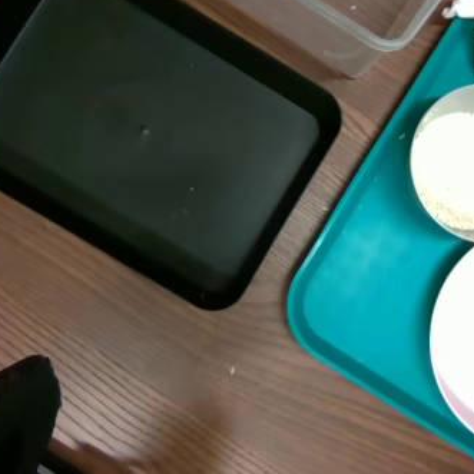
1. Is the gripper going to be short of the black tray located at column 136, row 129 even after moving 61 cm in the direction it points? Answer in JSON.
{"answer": false}
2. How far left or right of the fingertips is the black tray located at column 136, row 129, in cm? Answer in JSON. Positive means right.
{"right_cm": -11.4}
